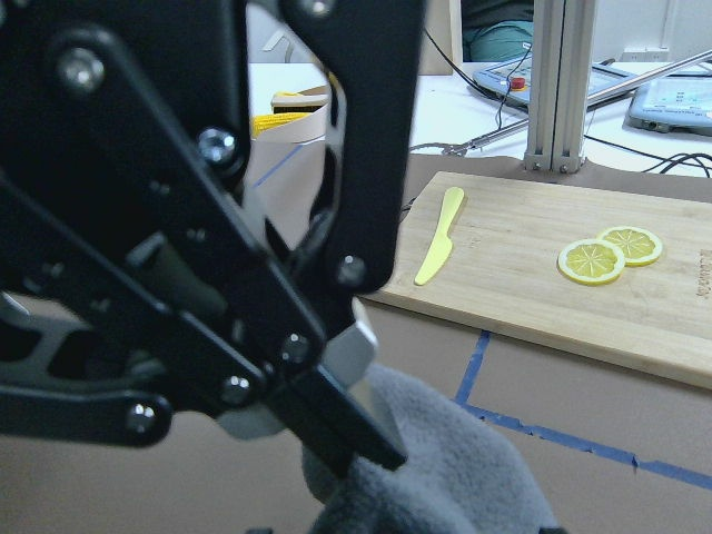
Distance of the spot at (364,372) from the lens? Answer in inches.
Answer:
About 4.7 inches.
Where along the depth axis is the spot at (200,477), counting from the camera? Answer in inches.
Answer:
About 15.5 inches.
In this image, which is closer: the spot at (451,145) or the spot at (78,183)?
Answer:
The spot at (78,183).
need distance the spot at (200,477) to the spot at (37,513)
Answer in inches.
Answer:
About 5.1 inches.
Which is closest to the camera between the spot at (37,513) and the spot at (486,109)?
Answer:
The spot at (37,513).
